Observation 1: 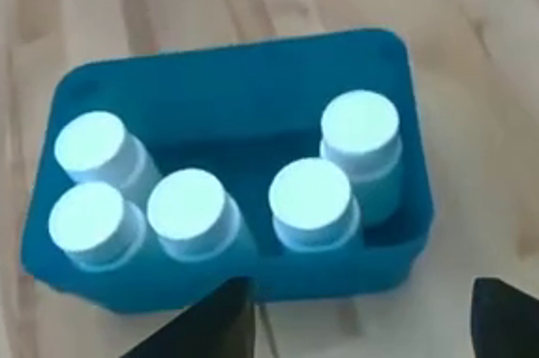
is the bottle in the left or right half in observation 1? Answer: right
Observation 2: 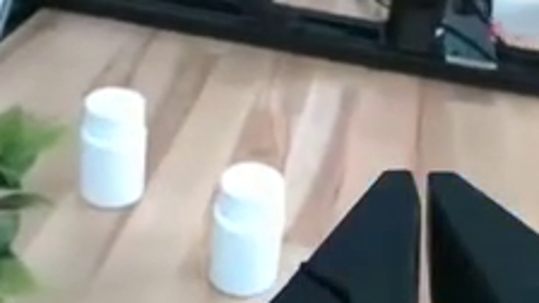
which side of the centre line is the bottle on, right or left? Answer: left
